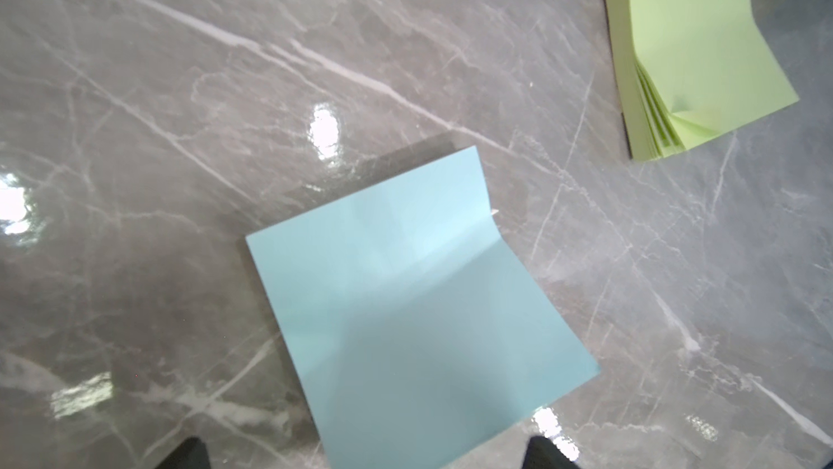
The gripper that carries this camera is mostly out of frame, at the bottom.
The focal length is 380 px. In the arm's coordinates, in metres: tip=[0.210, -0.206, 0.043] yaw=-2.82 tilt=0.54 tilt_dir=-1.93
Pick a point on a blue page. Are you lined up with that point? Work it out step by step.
Blue page: at (382, 368)
Going straight down, the gripper lands at: (367, 454)
Error right in the image: about 0.009 m
Error up in the image: about 0.016 m
Image right, in the arm's axes = (cos(yaw), sin(yaw)) = (cos(-2.82), sin(-2.82)) = (-0.949, -0.316)
Image up, in the arm's axes = (-sin(yaw), cos(yaw)) = (0.316, -0.949)
Move = error right * image right + error up * image up = 0.009 * (-0.949, -0.316) + 0.016 * (0.316, -0.949) = (-0.003, -0.018) m
Target = tip + move = (0.210, -0.206) + (-0.003, -0.018) = (0.207, -0.224) m
Distance to move = sqrt((-0.003)^2 + (-0.018)^2) = 0.018 m
Lined up (within 0.02 m)? 0.018 < 0.02, so yes
